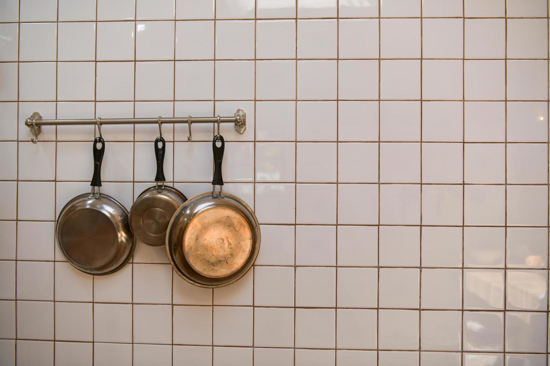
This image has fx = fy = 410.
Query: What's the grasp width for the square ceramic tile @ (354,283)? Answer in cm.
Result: 9.9
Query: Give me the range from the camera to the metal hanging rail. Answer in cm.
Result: 101.2
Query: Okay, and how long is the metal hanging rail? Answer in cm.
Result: 54.4
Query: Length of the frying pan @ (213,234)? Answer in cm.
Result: 36.3
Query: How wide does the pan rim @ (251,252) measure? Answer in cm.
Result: 23.6
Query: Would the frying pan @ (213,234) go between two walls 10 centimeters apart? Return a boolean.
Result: False
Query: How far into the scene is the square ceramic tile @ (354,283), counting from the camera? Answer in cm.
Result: 101.2
